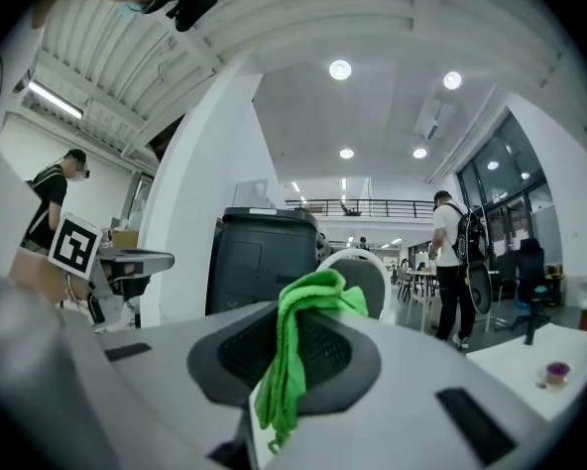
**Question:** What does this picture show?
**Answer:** A gripper is holding a green cloth in a large white room with people, chairs and a big dark container in the background.

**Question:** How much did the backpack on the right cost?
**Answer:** Can't tell from the photo.

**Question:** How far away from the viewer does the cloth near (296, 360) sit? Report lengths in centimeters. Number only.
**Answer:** 9.6

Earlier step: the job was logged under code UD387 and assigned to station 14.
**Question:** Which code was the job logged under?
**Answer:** UD387

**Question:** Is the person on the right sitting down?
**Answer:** No, the person on the right is standing.

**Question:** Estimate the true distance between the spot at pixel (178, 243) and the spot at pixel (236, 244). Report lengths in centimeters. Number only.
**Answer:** 26.3

